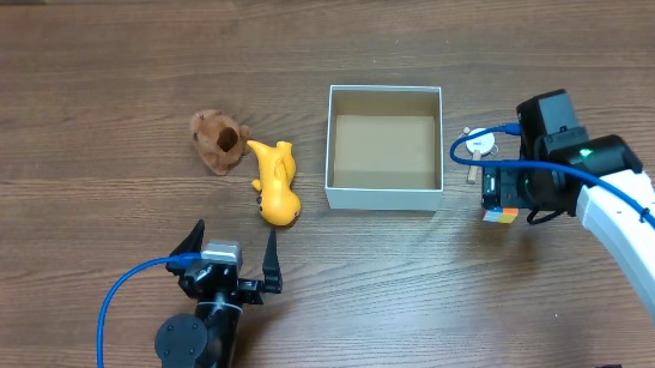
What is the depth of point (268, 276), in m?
0.720
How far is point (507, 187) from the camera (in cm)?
73.1
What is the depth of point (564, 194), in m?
0.576
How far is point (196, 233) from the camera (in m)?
0.740
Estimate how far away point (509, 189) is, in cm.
73.1
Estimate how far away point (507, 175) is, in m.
0.732
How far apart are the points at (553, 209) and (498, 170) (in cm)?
8.9
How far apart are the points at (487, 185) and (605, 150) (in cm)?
21.3
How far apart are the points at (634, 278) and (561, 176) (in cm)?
12.2
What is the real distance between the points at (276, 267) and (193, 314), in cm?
13.0
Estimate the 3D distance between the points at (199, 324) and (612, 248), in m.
0.436
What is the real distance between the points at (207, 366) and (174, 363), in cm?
5.4
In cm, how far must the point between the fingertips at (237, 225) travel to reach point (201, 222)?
4.8
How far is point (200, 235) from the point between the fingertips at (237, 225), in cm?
5.2
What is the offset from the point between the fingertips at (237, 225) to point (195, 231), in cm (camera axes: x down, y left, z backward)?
0.6, 5.0, 2.6
